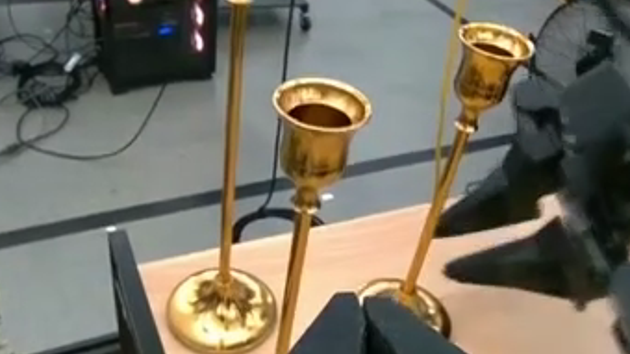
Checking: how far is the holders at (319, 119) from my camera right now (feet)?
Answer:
around 0.6 ft
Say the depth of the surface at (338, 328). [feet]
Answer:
around 0.3 ft
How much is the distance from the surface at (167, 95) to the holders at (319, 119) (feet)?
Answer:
around 7.8 ft
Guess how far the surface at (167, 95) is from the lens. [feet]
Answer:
around 8.1 ft
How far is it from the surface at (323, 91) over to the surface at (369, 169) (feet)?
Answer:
around 6.7 ft
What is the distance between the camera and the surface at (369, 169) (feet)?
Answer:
around 7.3 ft
